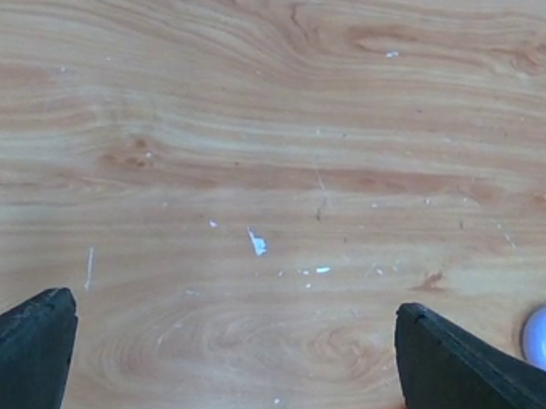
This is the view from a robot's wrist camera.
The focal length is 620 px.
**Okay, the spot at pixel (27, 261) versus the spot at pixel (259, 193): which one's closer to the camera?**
The spot at pixel (27, 261)

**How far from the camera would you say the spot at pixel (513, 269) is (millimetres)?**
414 mm

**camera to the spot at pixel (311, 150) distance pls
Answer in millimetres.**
372 mm

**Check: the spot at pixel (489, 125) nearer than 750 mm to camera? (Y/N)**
Y

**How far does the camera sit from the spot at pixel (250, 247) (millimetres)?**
345 mm

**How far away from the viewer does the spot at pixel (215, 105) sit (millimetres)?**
354 mm

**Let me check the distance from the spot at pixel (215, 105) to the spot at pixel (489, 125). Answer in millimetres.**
196 mm

